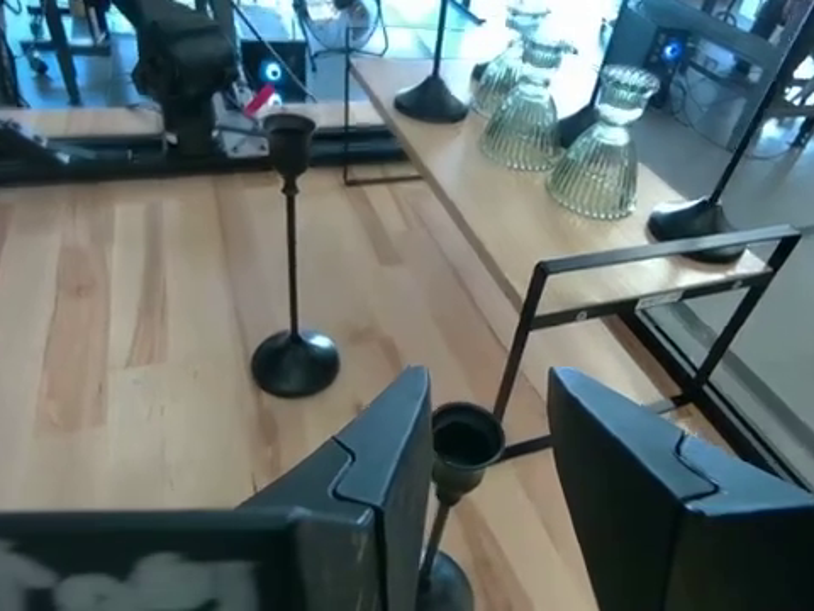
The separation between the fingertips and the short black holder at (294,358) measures 34.8 centimeters.
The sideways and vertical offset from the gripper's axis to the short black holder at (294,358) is 13.1 centimeters to the left and 13.7 centimeters down.
